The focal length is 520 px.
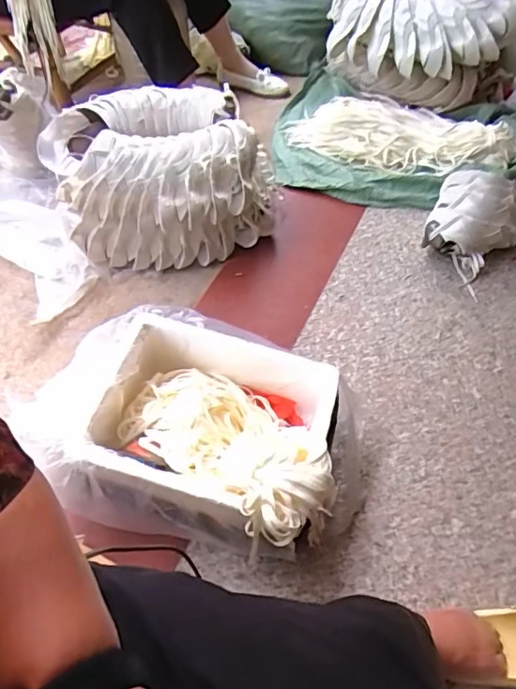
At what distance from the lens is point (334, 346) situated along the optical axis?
103.3cm

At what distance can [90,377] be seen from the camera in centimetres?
79.4

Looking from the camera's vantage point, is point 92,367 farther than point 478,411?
No

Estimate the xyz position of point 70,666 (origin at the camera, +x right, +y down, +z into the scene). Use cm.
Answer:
(-8.6, 14.9, 25.2)

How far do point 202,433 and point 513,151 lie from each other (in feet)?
3.440

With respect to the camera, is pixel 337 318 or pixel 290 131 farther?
pixel 290 131

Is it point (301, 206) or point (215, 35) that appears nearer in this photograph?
point (301, 206)

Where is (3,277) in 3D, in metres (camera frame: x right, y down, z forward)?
(-0.564, -0.150, 1.177)

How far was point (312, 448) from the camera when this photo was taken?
741 millimetres

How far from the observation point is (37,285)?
3.798 feet

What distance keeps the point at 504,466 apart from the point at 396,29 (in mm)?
1038

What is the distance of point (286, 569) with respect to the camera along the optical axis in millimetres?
815

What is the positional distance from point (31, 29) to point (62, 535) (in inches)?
65.14

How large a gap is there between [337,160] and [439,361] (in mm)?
597

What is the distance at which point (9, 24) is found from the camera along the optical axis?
1.595 m

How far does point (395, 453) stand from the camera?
0.920 meters

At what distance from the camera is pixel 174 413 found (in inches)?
32.07

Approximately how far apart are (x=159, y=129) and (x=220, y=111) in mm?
148

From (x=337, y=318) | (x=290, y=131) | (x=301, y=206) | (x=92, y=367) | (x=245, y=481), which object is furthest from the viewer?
(x=290, y=131)

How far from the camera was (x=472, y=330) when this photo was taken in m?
1.069

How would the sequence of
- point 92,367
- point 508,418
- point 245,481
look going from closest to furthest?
point 245,481 → point 92,367 → point 508,418

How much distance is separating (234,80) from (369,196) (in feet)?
2.356

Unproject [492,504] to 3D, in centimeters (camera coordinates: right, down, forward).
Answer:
(39.5, 26.9, 87.9)
